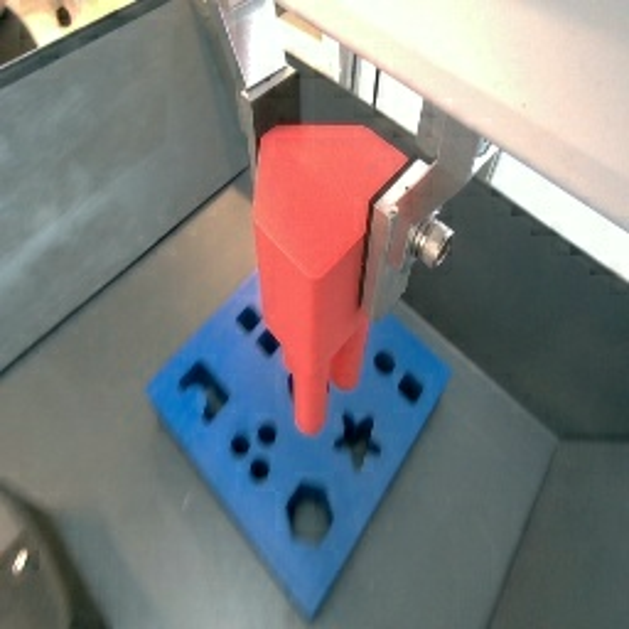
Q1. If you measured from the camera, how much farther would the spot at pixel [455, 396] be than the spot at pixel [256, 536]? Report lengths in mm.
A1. 117

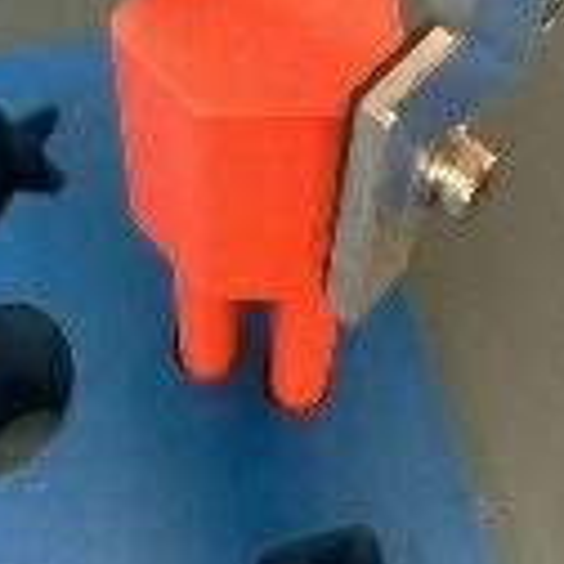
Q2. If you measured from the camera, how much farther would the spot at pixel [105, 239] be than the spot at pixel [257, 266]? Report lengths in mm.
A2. 69

